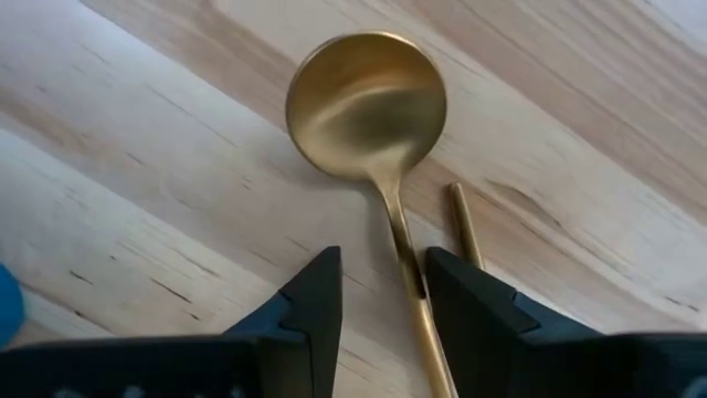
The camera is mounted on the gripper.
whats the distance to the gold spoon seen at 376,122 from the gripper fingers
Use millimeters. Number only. 45
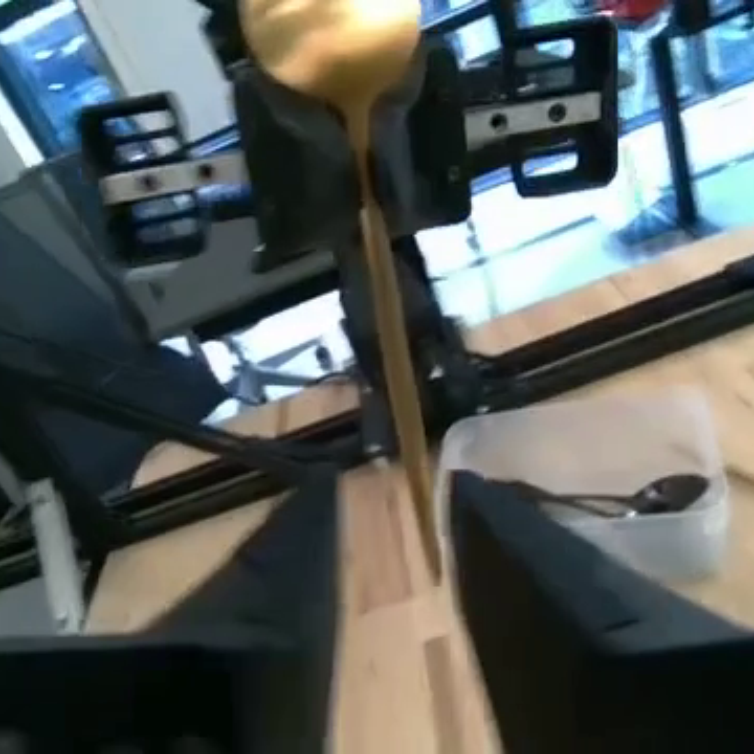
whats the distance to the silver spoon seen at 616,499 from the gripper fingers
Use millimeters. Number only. 436
